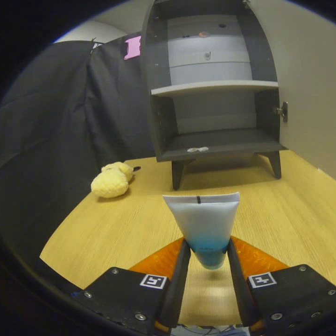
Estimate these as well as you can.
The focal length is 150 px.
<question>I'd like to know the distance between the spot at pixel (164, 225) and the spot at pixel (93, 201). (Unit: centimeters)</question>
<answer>31.8 centimeters.</answer>
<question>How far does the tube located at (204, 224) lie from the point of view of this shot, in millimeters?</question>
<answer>95 millimeters.</answer>
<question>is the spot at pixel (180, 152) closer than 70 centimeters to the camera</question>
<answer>Yes.</answer>
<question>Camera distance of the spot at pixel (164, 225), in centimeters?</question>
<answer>31.9 centimeters.</answer>
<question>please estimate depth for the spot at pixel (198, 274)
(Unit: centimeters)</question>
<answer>18.5 centimeters.</answer>
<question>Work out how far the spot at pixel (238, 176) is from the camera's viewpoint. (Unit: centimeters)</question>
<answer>42.3 centimeters.</answer>
